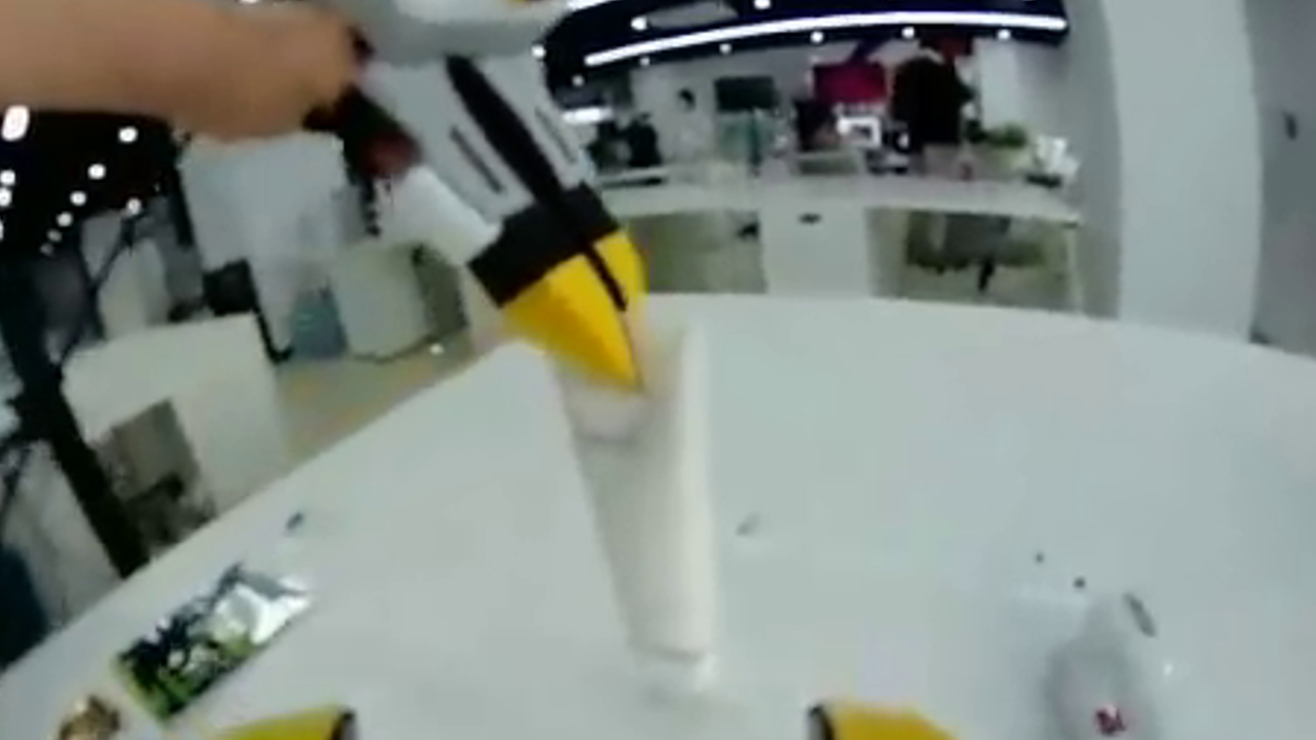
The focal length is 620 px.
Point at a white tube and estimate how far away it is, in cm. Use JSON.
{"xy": [641, 447], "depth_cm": 21.5}
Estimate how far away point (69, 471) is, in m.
0.62
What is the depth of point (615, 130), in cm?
509.7
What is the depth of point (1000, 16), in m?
3.65
